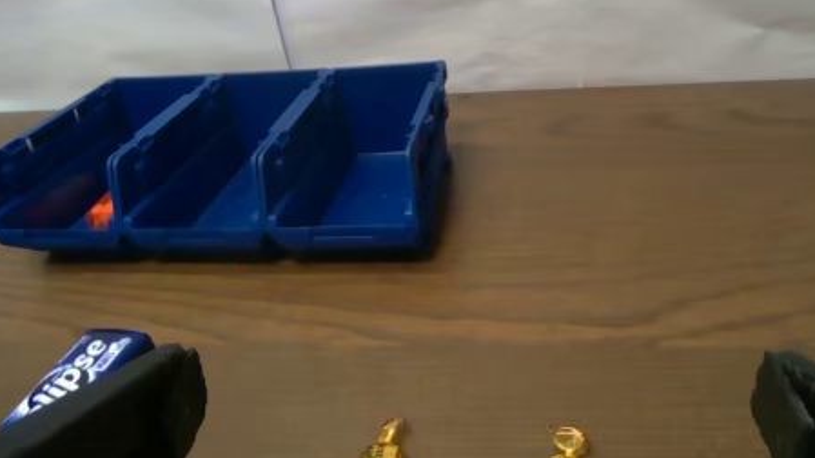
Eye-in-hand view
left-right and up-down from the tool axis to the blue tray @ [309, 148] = 13.2 centimetres to the left, 11.5 centimetres down
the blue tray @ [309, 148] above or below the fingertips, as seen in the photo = above
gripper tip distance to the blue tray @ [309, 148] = 35.3 centimetres
